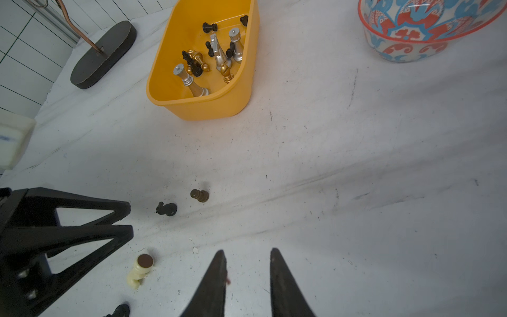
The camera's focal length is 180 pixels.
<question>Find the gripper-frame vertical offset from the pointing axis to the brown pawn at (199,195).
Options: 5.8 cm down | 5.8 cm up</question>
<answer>5.8 cm down</answer>
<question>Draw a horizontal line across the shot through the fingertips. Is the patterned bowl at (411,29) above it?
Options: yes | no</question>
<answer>yes</answer>
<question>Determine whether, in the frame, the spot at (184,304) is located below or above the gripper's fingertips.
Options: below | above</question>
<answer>below</answer>
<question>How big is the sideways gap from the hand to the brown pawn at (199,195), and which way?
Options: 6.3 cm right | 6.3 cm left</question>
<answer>6.3 cm left</answer>
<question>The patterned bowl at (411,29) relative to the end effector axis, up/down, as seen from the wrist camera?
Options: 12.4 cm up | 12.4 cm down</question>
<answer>12.4 cm up</answer>
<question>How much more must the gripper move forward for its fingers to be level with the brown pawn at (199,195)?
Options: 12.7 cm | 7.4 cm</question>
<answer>12.7 cm</answer>
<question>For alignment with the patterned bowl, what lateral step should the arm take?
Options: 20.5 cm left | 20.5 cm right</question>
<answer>20.5 cm right</answer>
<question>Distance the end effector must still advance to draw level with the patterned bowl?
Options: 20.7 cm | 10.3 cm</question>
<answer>20.7 cm</answer>
